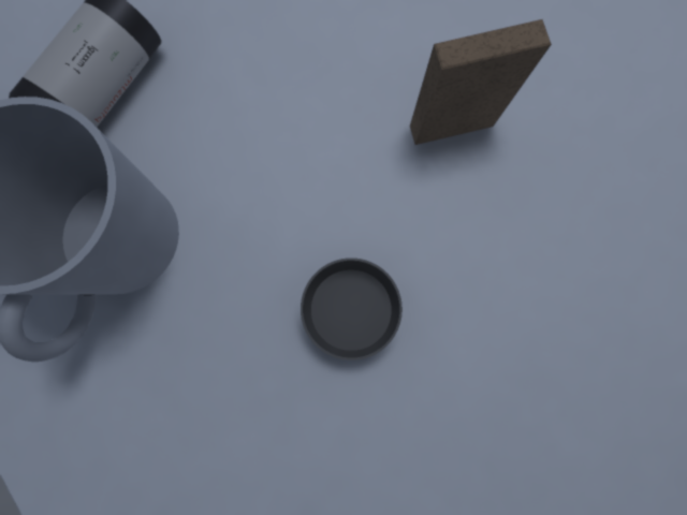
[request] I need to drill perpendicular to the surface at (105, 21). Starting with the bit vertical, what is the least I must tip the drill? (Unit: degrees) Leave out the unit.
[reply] 22
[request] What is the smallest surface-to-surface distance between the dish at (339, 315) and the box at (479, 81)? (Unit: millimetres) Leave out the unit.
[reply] 90
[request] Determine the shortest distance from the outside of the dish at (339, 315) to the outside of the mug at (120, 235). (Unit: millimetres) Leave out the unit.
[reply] 90
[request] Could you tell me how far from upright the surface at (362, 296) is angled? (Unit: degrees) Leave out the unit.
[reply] 90
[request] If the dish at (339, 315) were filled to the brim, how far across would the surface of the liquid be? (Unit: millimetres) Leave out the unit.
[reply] 58
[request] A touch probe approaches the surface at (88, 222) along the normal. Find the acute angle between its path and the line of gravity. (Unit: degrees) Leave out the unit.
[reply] 0
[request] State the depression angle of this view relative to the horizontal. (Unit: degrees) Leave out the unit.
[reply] 81
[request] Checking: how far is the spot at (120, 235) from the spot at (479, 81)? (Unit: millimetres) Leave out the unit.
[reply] 201
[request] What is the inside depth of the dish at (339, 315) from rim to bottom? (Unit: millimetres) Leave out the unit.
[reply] 19
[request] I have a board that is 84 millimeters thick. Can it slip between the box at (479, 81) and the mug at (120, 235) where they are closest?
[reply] Yes
